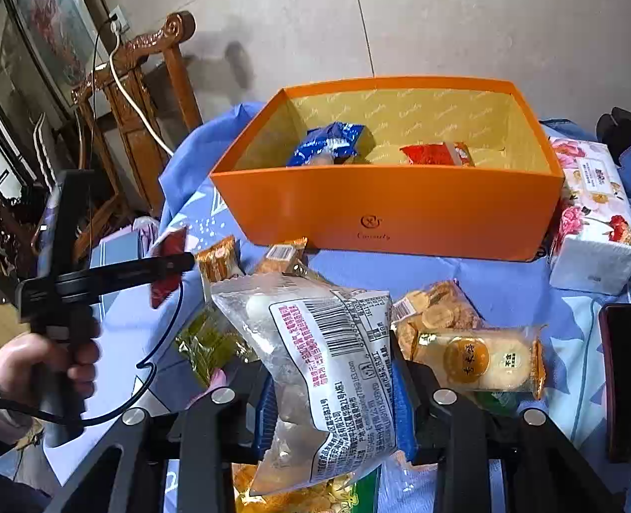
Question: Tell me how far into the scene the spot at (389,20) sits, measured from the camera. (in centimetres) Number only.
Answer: 37

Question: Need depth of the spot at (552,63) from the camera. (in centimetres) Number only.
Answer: 29

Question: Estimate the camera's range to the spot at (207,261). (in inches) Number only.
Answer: 15

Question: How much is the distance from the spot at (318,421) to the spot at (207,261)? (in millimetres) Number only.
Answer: 324

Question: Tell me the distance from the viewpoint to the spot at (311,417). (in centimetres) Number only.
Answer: 9

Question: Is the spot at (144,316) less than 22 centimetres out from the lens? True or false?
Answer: false

